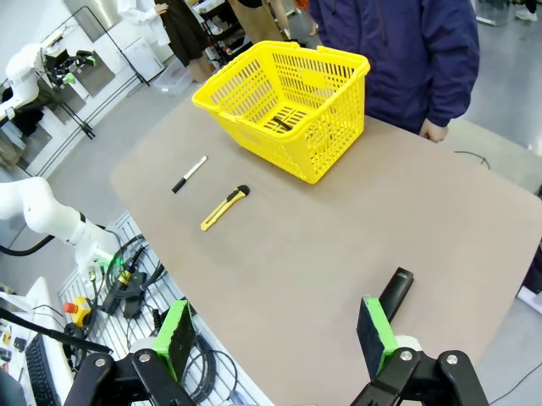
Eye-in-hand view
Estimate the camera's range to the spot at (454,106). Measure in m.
Around 0.68 m.
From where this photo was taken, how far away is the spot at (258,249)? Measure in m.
Somewhere near 0.62 m.
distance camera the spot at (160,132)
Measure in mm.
The camera is 1046 mm from the spot at (160,132).
